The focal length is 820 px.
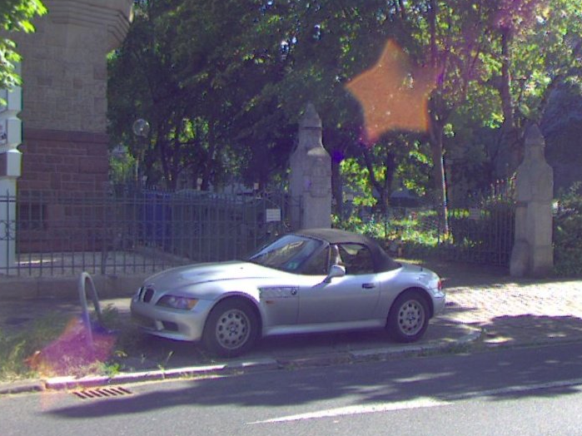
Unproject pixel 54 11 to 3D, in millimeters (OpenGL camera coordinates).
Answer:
(-5359, 4490, -18360)

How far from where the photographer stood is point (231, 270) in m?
8.94

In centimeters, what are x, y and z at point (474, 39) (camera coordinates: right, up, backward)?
(517, 487, -2333)

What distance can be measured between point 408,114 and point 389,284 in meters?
25.8

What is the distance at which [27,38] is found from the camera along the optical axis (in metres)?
18.1

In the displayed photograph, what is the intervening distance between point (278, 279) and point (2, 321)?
3.07 m

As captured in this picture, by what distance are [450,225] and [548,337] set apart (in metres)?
14.6

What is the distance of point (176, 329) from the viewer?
29.1 ft

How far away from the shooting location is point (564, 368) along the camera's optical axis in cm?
835

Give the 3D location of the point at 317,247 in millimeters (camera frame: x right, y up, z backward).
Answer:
(345, -378, -10809)

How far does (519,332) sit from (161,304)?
487 centimetres

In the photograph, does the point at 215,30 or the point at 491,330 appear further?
the point at 215,30

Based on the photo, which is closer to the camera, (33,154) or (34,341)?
(34,341)

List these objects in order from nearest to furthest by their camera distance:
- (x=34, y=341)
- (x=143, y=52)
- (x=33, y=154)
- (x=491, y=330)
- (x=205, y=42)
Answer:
(x=34, y=341), (x=491, y=330), (x=33, y=154), (x=205, y=42), (x=143, y=52)

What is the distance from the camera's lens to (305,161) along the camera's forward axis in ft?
49.2

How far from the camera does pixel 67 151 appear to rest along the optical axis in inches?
730

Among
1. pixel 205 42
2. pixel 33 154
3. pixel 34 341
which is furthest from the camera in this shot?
pixel 205 42

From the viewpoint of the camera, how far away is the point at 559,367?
8.42 m

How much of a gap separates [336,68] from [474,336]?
17288mm

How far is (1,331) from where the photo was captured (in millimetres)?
8588

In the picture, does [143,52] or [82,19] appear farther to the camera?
[143,52]

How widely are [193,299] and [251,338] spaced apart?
105 cm

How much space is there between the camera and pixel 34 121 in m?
18.1
